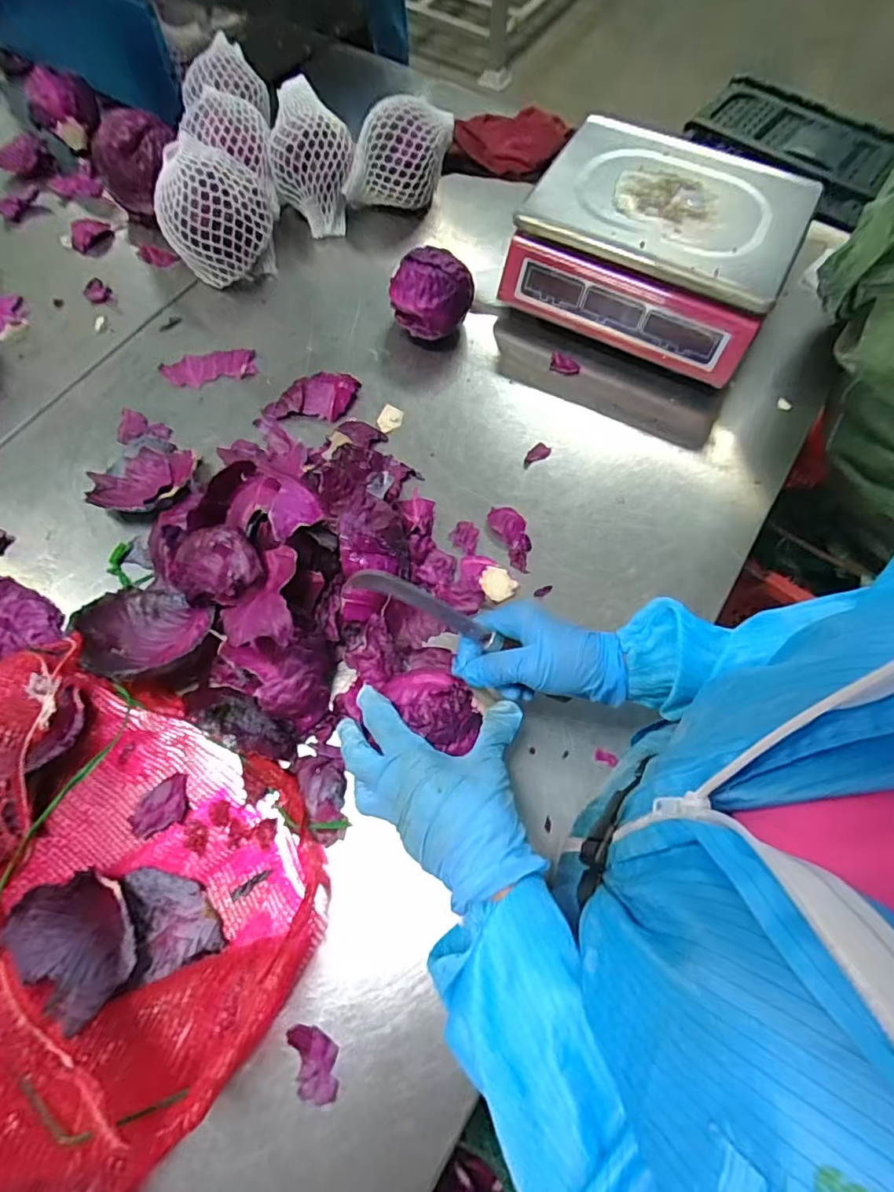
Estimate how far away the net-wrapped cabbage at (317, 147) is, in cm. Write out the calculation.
Edge pixels: (298, 75), (343, 236)
Actual size: about 22.1 cm
Apparent size = sqrt((343 - 298)^2 + (236 - 75)^2) = 167 px
Focal length: about 560 px
Distance = focal length * actual size / apparent size = 560 * 22.1 / 167 = 74.1 cm
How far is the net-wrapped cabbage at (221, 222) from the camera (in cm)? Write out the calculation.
Edge pixels: (214, 147), (214, 288)
Actual size: about 17.1 cm
Apparent size = 288 - 147 = 141 px
Distance = focal length * actual size / apparent size = 560 * 17.1 / 141 = 67.9 cm
